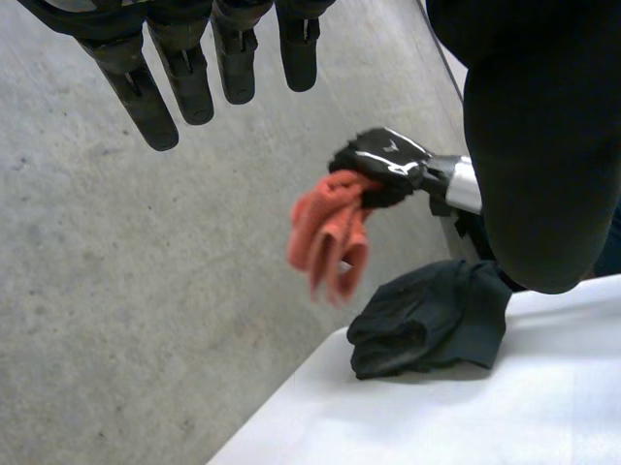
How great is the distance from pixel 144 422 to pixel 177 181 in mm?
441

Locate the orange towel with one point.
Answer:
[326, 232]

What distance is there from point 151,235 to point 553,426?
65.5 centimetres

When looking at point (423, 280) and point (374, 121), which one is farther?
point (374, 121)

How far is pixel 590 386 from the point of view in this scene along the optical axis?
0.42 m

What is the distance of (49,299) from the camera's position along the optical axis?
0.55 m

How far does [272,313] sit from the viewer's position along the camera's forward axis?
0.85 meters

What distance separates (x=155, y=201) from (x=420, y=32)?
221.3 centimetres

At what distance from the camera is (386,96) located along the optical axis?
165.2cm

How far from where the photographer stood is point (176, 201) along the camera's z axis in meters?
0.76

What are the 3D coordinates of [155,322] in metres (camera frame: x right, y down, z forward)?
(-0.270, 0.150, 0.657)

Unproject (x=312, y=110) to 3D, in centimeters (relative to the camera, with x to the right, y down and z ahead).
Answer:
(0.4, -39.5, 120.1)

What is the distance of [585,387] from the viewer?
1.376 feet

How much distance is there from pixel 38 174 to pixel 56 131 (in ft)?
0.29

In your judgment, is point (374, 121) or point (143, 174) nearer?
point (143, 174)

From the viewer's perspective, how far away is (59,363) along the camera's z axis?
540 millimetres

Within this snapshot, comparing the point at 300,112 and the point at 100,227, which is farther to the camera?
the point at 300,112

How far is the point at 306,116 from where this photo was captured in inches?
45.90
